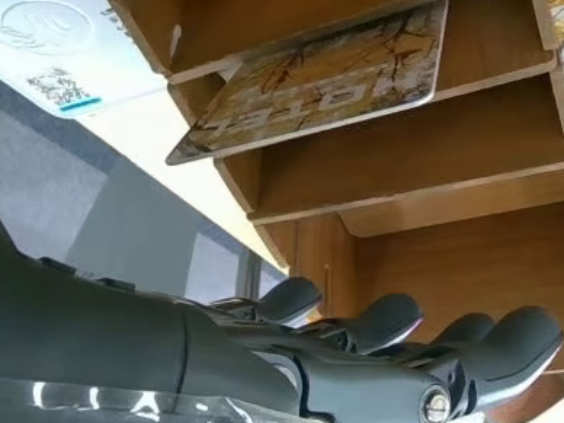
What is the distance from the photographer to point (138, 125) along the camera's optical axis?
1.103 ft

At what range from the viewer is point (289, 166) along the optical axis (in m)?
0.198

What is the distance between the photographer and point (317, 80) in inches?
5.12

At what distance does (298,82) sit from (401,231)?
0.126 m

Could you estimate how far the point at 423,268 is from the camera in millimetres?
236

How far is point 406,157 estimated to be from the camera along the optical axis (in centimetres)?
17.5

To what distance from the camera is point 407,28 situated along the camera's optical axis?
0.443ft

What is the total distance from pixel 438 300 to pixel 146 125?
7.25 inches

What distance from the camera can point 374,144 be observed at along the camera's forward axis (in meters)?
0.184

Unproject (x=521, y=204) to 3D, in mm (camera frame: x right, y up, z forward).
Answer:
(89, 3, 222)

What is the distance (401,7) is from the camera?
0.139 meters

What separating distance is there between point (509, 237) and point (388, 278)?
49 mm

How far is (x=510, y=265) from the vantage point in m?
0.217

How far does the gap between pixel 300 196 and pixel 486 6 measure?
77 mm

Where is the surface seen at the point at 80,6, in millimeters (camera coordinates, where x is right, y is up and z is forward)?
(-68, 70, 222)

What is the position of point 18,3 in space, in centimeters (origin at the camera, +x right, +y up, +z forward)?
(-8.9, 7.1, 22.4)
